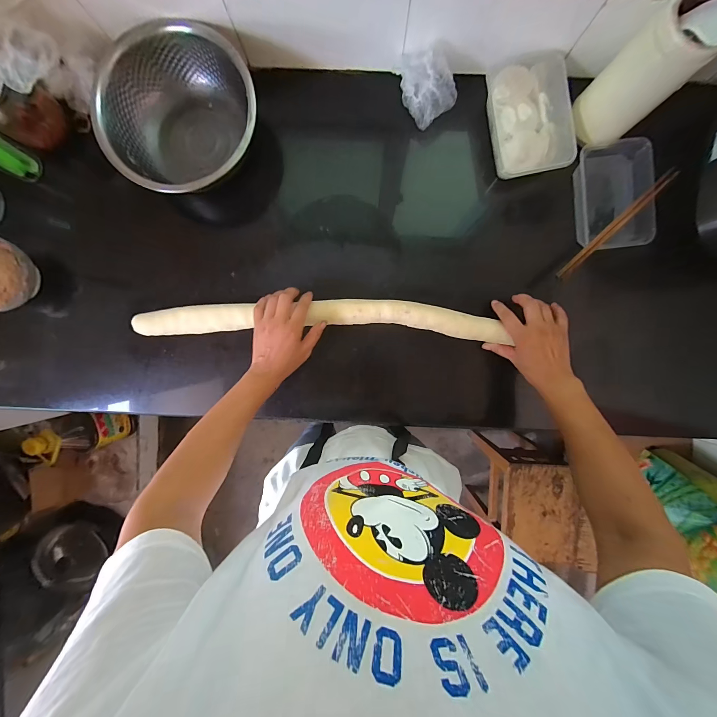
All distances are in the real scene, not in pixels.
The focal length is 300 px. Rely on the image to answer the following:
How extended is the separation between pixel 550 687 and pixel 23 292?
769 mm

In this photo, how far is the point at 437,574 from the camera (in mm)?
207

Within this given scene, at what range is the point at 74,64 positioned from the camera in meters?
0.447

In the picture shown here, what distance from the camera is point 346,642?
165 millimetres

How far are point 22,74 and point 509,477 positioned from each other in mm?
1261

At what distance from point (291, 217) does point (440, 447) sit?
3.768ft

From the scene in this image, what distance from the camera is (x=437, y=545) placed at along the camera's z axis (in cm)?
22.7

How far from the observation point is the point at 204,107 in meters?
0.500

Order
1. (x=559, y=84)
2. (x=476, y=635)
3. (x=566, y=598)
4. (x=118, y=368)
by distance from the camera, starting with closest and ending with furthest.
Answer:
(x=476, y=635) → (x=566, y=598) → (x=559, y=84) → (x=118, y=368)

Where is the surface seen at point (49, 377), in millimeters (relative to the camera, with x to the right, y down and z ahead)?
(-549, 35, 537)

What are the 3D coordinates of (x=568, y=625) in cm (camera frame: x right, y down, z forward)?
(12.8, 16.3, 18.5)

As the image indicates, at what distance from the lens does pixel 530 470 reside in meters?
0.897

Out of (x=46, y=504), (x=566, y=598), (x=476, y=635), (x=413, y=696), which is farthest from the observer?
(x=46, y=504)

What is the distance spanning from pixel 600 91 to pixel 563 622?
2.072 ft

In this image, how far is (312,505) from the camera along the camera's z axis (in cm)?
25.0

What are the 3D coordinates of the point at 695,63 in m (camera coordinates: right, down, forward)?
(0.394, -0.345, 0.354)

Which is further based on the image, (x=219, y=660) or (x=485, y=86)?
(x=485, y=86)

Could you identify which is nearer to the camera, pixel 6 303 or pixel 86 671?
pixel 86 671

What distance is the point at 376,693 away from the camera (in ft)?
0.481

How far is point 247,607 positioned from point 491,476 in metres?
1.042

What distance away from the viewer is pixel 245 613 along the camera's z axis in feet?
0.587

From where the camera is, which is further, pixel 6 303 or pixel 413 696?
pixel 6 303

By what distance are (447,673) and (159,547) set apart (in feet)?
0.752
